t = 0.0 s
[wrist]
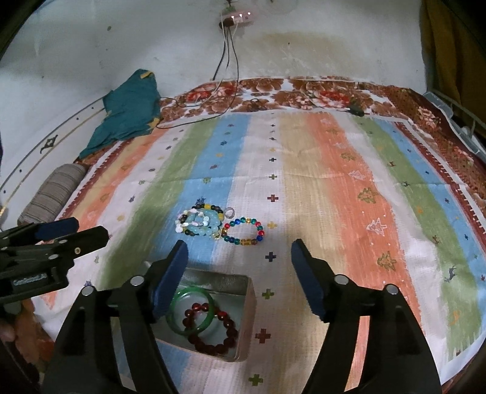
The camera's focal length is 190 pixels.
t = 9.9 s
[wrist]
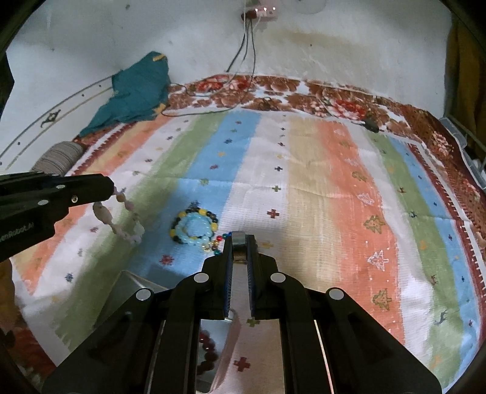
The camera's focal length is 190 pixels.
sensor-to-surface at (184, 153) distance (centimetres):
45.2
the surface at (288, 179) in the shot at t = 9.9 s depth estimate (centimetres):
35.8
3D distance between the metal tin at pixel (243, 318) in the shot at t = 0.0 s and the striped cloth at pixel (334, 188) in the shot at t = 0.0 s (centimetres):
28.3
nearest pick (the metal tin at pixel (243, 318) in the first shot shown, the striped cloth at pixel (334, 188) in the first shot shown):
metal tin
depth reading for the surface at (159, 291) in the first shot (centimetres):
6.7
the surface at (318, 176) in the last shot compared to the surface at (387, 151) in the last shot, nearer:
surface at (318, 176) in the last shot
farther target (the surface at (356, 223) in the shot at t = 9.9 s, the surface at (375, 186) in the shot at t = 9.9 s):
surface at (375, 186) in the shot at t = 9.9 s
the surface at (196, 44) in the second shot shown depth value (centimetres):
71.8
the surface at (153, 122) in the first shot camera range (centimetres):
76.2
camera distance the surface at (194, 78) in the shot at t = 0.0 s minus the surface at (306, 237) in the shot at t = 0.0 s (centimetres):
60.4
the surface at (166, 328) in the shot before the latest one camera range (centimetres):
18.8
